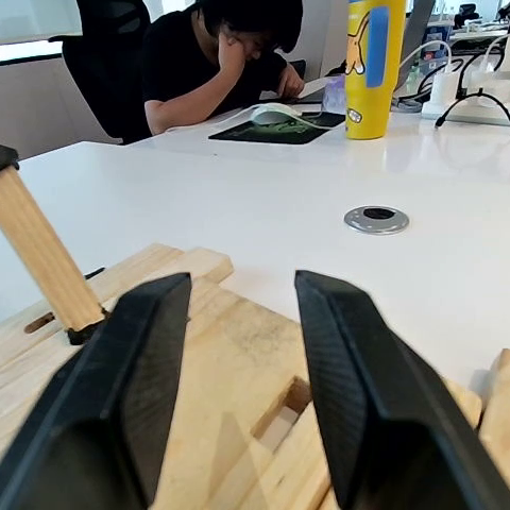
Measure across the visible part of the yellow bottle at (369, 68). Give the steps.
Real size ≈ 7.6 cm
Endpoints: (347, 68), (398, 70)
Apparent size = √((398 - 347)² + (70 - 68)²) = 51 px
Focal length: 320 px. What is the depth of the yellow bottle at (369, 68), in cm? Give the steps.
Depth = focal length · real size / apparent size = 320 · 7.6 / 51 = 47.7 cm
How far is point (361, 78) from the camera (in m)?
0.51
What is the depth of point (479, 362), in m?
0.17
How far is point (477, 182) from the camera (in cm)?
36.0
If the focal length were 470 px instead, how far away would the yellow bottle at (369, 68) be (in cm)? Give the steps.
Depth = focal length · real size / apparent size = 470 · 7.6 / 51 = 70.0 cm
